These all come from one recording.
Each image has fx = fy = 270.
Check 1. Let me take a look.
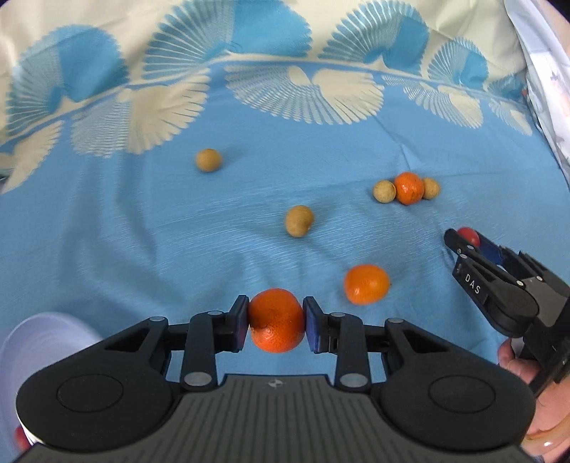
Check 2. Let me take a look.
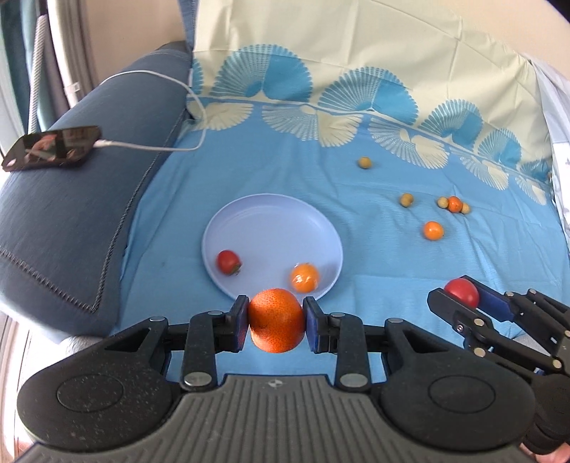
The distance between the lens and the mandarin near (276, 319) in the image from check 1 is 12.8 cm.
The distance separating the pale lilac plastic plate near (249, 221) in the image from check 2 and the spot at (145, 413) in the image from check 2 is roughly 36.6 cm.
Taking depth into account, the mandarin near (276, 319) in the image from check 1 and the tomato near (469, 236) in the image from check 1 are 21.5 cm apart.
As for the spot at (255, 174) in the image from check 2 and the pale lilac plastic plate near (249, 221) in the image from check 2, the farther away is the spot at (255, 174) in the image from check 2.
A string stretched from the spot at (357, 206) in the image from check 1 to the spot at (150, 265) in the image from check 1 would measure 21.3 cm.
